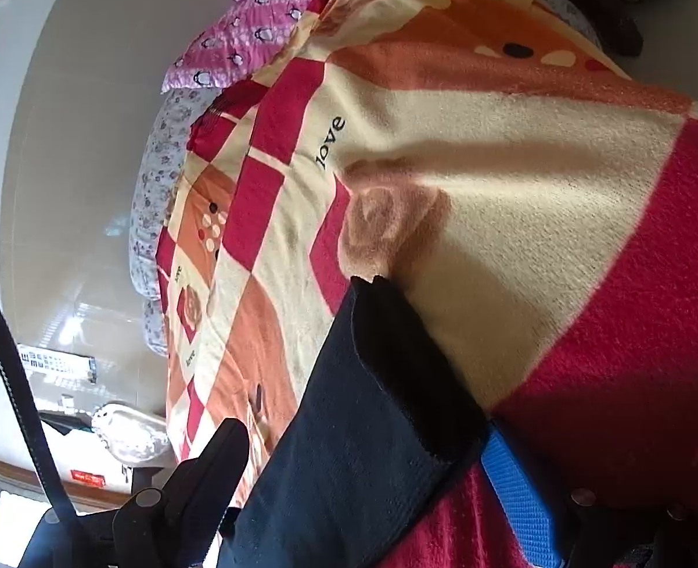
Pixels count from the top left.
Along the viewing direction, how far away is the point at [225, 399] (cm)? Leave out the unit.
46.7
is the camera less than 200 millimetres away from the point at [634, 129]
yep
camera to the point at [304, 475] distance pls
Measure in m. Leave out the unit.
0.193
